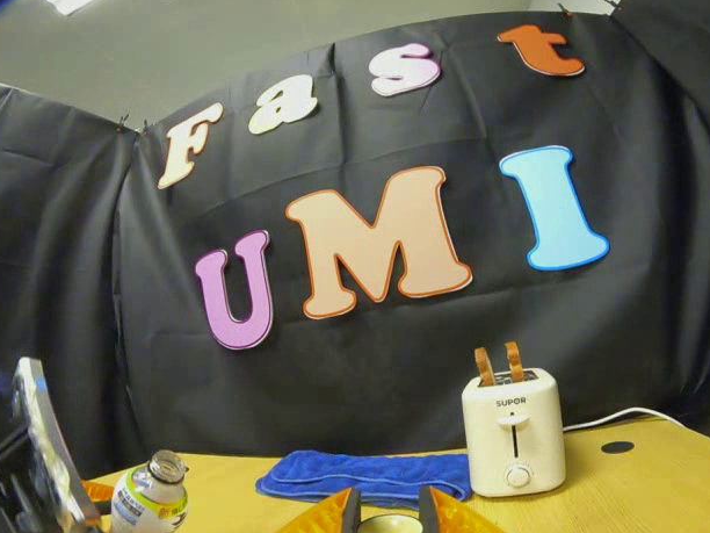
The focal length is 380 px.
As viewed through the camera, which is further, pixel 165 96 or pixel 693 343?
pixel 165 96

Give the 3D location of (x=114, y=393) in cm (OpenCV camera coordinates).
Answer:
(-76.3, 39.3, 92.1)

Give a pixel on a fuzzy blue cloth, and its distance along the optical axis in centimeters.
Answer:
(363,475), 46.0 centimeters

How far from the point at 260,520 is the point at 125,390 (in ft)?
2.714

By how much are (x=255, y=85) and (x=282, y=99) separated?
0.244 meters

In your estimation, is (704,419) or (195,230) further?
(195,230)

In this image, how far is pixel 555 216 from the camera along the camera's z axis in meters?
0.687

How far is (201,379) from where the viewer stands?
0.896 meters

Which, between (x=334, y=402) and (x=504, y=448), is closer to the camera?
(x=504, y=448)

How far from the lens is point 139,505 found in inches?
7.33

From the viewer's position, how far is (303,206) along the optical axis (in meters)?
0.932

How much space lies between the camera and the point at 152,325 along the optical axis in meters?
1.000

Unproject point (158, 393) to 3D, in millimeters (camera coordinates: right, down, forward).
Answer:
(-586, 383, 922)

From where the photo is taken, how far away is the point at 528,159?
0.765 meters

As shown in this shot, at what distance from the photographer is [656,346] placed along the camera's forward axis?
1.614 feet

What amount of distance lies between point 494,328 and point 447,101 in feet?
2.345

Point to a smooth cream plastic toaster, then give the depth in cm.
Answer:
(513, 431), 36.4 cm

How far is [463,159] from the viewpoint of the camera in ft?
2.764

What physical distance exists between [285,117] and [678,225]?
112.0cm
